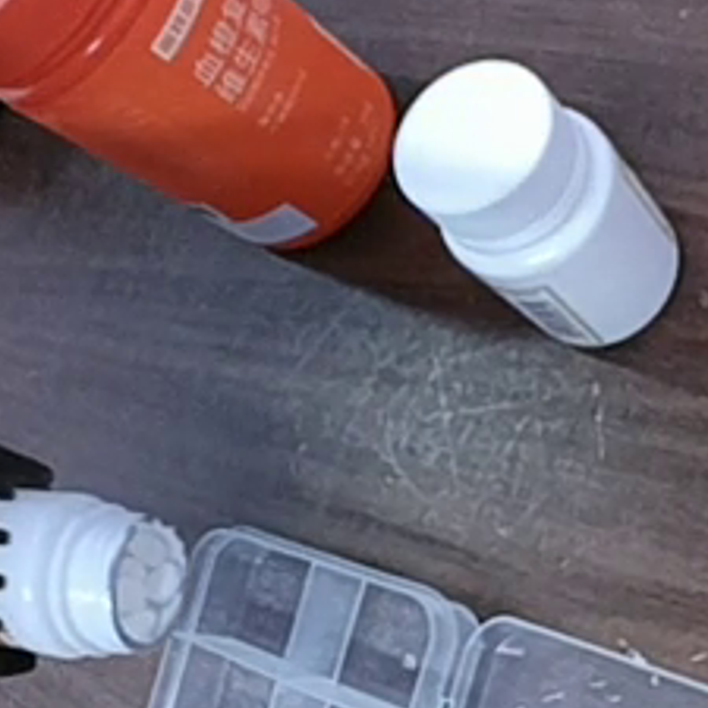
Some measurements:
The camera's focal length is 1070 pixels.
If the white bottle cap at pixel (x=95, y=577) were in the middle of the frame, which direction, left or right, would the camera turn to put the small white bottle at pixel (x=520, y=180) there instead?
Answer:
right
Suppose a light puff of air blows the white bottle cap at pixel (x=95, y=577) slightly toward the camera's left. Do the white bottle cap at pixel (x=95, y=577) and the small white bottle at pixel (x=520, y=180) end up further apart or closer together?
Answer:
further apart
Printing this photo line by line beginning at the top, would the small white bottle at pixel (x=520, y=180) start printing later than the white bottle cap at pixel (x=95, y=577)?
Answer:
no
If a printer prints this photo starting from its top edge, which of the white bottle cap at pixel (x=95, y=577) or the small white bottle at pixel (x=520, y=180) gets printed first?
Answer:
the small white bottle
